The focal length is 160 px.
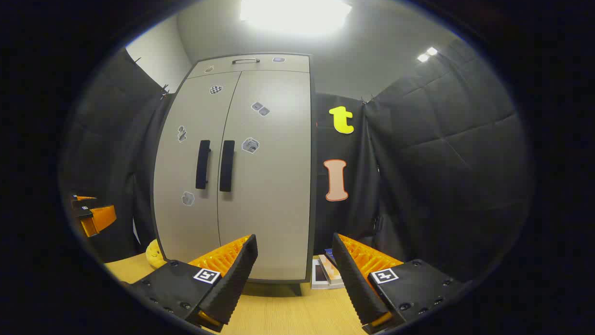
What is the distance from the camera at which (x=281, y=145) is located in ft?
1.39

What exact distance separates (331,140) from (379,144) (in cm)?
35.6

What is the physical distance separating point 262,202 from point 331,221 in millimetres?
752

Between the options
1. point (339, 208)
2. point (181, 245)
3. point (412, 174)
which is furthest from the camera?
point (339, 208)

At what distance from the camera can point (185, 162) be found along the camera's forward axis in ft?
1.25

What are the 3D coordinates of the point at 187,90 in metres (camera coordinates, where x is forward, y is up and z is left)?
(0.414, 0.343, 0.425)

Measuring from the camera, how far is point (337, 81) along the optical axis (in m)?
1.20

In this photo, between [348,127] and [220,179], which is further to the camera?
[348,127]

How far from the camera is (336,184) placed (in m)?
1.04

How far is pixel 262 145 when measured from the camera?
416mm

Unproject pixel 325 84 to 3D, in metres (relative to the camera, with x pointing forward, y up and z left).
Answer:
(1.247, 0.879, -0.264)

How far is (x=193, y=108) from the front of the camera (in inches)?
16.09

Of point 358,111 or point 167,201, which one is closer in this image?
point 167,201

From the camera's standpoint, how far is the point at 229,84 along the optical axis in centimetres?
44.0

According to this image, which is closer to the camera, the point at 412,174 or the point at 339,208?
the point at 412,174

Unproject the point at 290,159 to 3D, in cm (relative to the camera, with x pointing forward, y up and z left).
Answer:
(41.9, 2.4, 2.0)

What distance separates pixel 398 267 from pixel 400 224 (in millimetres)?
961

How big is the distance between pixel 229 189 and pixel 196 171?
135mm

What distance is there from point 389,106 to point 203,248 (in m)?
1.29

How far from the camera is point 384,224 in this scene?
89.4 centimetres

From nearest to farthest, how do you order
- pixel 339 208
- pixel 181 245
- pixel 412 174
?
pixel 181 245 < pixel 412 174 < pixel 339 208

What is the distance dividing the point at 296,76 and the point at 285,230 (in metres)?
0.57

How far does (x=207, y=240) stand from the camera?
1.197 feet
